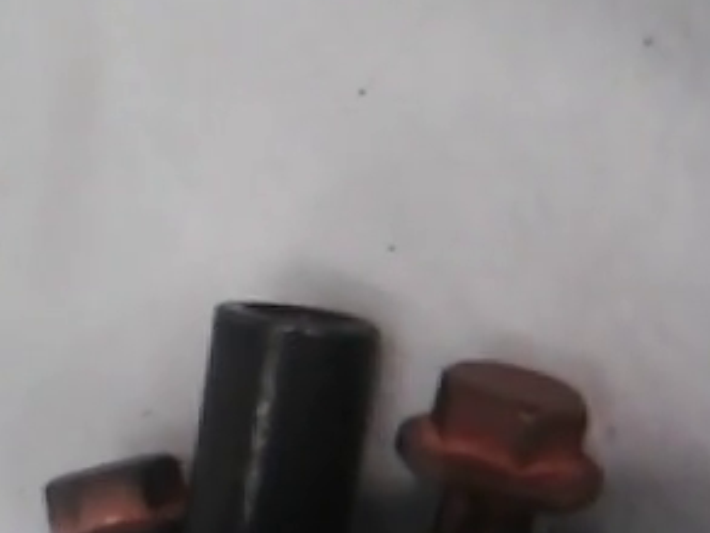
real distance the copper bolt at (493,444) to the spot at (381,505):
2.7 cm
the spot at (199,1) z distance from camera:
14.0 cm
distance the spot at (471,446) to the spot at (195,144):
5.6 cm
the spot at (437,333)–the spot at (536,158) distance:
2.1 cm
